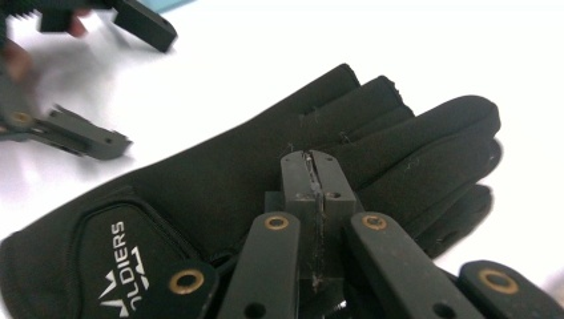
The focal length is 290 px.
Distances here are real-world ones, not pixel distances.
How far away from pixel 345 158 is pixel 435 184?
0.147 ft

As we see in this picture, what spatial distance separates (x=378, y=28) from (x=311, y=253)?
20.2 cm

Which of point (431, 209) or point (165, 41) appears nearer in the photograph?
point (431, 209)

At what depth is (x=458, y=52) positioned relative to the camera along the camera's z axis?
206 millimetres

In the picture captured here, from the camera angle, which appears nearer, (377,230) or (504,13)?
(377,230)

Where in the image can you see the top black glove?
[280,180]

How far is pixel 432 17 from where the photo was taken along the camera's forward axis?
0.226 metres

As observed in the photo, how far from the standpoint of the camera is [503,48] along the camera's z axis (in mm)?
206

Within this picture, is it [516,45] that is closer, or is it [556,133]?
[556,133]

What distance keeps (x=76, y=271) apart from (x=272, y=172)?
95mm

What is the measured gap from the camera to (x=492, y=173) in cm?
15.6

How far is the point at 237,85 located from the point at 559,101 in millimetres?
206

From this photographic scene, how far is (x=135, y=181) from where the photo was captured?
6.24 inches

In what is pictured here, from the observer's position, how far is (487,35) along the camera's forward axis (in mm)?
214

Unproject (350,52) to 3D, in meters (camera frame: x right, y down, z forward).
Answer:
(0.050, -0.078, 0.210)

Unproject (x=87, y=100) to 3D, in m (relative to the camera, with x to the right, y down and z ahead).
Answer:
(-0.133, -0.040, 0.197)

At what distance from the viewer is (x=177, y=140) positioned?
0.178m

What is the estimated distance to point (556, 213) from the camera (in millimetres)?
145
